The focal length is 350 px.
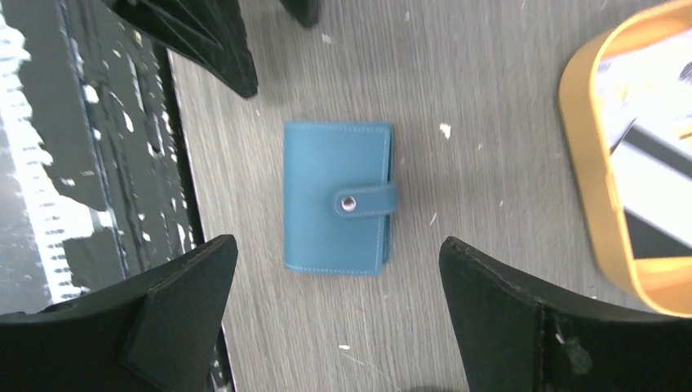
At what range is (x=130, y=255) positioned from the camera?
0.277 meters

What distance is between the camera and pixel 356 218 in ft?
0.785

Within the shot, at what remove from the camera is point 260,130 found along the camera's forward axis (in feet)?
0.847

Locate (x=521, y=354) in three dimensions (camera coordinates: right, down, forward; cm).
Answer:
(4.1, 3.6, 8.1)

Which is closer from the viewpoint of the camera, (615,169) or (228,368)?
(615,169)

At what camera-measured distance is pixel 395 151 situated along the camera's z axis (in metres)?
0.255

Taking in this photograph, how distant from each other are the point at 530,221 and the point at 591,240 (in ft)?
0.154

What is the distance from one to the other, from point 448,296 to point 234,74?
15.4 cm

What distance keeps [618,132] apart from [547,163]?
0.044m

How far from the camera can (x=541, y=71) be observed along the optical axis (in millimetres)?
241

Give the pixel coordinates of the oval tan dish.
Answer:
(578, 163)

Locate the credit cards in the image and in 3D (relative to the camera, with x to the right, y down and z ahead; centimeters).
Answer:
(653, 175), at (20.6, -1.6, 23.1)

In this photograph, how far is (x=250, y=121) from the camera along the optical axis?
0.845 ft

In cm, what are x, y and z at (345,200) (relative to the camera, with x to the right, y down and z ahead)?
(0.3, 0.0, 23.5)

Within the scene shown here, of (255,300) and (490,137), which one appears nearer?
(490,137)

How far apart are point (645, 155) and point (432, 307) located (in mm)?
176

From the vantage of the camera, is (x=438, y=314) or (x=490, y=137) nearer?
(x=490, y=137)

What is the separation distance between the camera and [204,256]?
116 mm

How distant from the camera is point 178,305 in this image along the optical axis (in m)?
0.097
